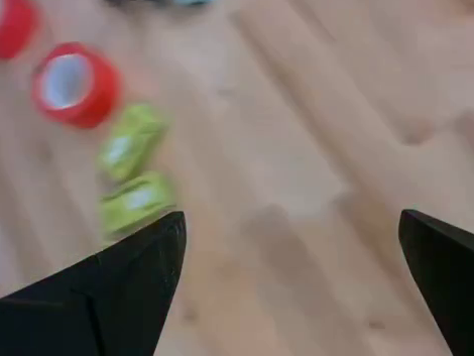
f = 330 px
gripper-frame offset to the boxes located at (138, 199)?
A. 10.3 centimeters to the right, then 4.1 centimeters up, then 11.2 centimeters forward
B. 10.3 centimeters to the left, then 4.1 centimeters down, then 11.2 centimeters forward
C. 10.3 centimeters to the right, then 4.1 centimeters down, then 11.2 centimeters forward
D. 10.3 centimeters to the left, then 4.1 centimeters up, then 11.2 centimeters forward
B.
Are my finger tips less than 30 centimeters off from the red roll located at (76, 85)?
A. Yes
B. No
A.
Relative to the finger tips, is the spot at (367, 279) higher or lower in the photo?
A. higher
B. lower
B.
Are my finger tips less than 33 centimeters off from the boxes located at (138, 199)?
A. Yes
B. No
A.
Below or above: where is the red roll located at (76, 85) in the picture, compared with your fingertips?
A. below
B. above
B.
